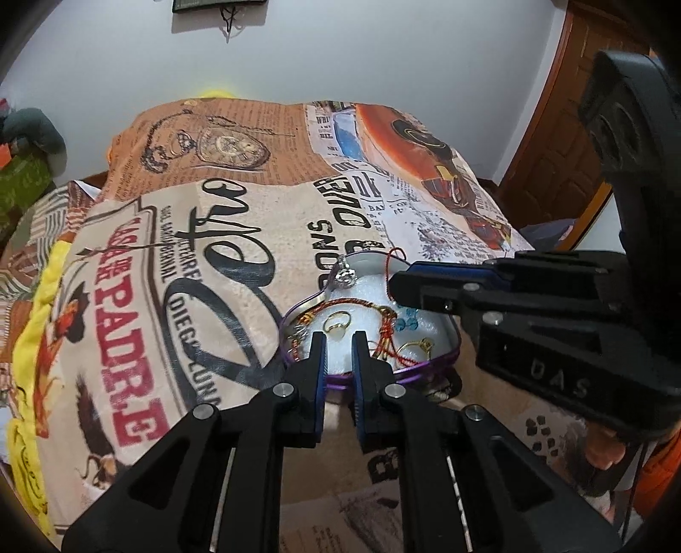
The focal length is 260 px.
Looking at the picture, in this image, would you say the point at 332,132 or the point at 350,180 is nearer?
the point at 350,180

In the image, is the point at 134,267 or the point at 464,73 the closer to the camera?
the point at 134,267

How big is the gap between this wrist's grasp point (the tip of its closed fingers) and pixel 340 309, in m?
0.037

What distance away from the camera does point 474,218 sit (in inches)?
13.51

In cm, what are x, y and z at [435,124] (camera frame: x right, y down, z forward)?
(58.6, -93.0, 136.4)

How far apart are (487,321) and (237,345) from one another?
0.481ft

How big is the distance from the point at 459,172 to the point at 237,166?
18.12 inches

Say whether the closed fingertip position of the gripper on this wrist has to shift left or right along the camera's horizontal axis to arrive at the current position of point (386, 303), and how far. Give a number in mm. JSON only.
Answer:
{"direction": "right", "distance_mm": 29}

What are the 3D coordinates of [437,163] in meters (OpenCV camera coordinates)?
(0.206, -0.238, 0.501)

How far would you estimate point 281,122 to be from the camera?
0.496 meters

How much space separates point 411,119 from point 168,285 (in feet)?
2.251

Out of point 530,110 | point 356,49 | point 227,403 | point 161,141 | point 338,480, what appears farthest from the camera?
point 530,110

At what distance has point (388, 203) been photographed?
303 millimetres

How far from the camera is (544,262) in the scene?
0.106m

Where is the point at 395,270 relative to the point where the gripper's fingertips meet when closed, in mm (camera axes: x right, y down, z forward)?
(36, -37, 44)

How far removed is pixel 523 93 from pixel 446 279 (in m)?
2.186

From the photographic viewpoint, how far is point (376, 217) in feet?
0.910

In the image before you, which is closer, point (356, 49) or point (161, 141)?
point (161, 141)

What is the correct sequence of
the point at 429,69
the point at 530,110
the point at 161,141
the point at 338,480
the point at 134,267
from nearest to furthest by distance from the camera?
the point at 338,480 < the point at 134,267 < the point at 161,141 < the point at 429,69 < the point at 530,110

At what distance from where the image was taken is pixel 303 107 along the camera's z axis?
565 millimetres

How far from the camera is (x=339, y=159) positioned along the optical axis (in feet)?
1.345

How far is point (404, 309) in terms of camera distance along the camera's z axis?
0.158 meters

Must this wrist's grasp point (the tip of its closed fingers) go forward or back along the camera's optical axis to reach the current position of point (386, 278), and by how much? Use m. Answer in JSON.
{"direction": "forward", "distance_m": 0.042}

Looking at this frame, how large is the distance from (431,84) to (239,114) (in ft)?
4.047

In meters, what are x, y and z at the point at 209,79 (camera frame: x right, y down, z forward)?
(-0.587, -0.862, 0.808)

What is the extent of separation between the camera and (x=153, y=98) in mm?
746

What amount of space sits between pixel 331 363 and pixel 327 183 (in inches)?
9.11
